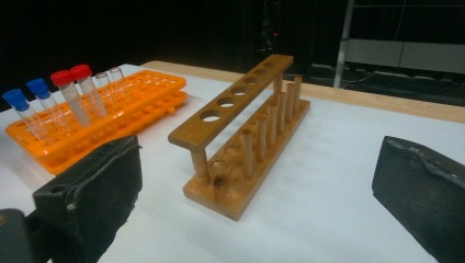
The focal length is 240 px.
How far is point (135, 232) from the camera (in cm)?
23.1
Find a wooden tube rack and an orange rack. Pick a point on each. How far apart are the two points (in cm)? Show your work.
Wooden tube rack: pixel (223, 184), depth: about 25.2 cm
Orange rack: pixel (152, 96), depth: about 37.4 cm
Difference across the image: about 15.9 cm
Depth difference = 37.4 - 25.2 = 12.2 cm
Total distance = sqrt(difference across the image^2 + depth difference^2) = sqrt(15.9^2 + 12.2^2) = 20.0 cm
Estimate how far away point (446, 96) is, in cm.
155.4
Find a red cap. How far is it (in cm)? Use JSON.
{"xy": [61, 77], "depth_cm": 26.9}
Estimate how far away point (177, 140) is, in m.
0.21
